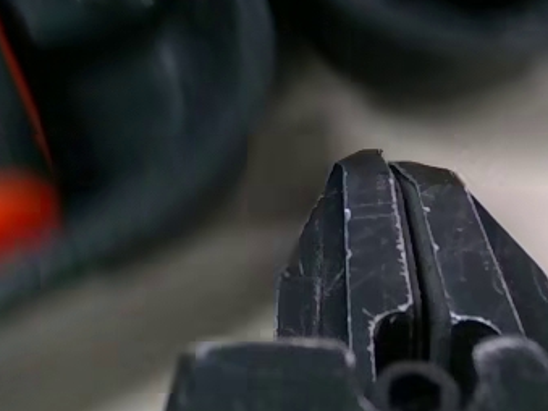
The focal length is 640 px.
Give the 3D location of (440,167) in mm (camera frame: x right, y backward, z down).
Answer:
(27, -103, -6)

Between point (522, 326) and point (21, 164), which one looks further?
point (21, 164)

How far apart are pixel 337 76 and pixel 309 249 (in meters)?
0.040

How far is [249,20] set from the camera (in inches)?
3.47

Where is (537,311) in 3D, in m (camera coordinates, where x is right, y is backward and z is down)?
(0.027, -0.065, 0.011)

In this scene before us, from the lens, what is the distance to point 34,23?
99 mm

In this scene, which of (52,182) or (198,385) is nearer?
(198,385)

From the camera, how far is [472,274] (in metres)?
0.070

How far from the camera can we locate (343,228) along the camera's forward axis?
85mm

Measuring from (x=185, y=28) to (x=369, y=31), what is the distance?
0.028m

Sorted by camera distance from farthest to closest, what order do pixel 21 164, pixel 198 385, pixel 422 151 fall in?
pixel 422 151 > pixel 21 164 > pixel 198 385

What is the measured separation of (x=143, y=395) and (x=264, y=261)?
24 millimetres

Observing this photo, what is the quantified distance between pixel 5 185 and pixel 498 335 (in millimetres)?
61

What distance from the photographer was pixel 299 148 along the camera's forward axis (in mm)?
104

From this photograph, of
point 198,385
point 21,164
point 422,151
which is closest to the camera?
point 198,385

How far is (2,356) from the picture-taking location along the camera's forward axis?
0.310 ft

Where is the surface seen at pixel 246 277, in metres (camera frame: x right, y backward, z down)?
(-0.004, -0.091, 0.010)

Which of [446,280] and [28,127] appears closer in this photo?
[446,280]

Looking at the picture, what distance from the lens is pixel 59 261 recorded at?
2.96 inches

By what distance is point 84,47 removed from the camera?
0.102m

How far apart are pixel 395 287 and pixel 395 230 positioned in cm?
1.3

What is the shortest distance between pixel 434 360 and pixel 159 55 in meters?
0.062

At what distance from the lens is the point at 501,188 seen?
103 millimetres
